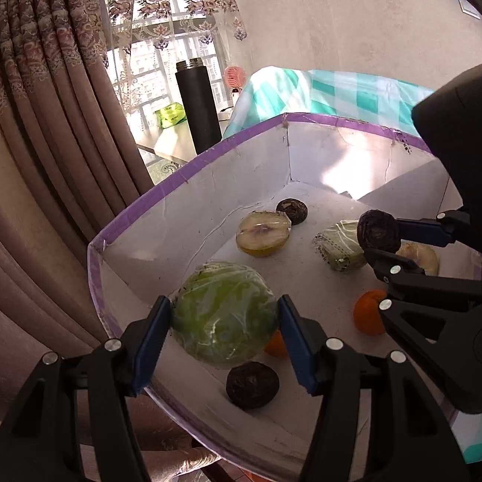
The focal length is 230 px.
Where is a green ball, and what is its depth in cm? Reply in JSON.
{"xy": [224, 313], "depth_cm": 9.7}
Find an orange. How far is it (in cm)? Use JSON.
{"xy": [366, 317], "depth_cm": 15.7}
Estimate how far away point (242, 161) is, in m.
0.268
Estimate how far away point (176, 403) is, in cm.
7.2
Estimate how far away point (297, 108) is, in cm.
34.2
